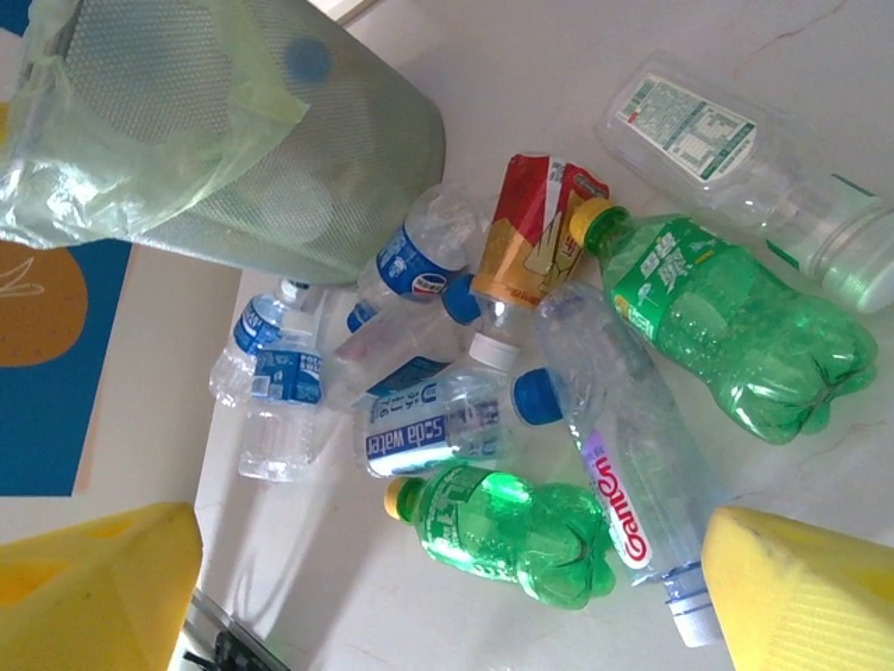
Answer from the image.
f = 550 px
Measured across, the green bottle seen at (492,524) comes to 58 millimeters.
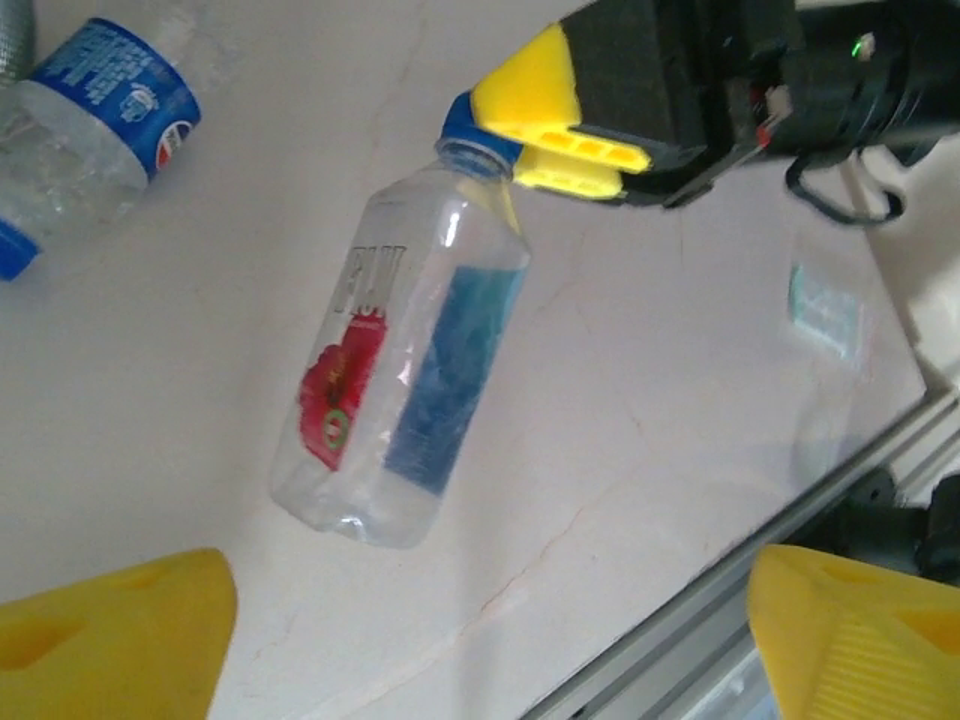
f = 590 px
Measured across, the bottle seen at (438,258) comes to 60 millimeters.
